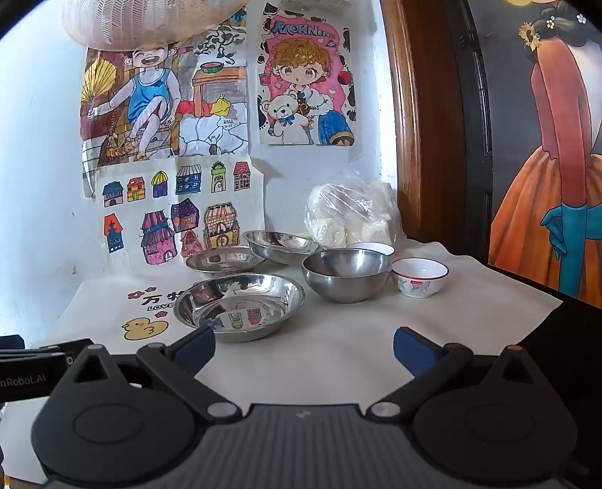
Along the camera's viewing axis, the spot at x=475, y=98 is 584mm out.
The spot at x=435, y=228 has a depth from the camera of 692mm.
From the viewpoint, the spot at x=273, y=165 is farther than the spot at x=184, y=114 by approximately 119mm.
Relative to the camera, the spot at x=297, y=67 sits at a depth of 556mm.
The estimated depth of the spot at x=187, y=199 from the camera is 548mm.
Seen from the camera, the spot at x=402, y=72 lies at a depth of 556mm.
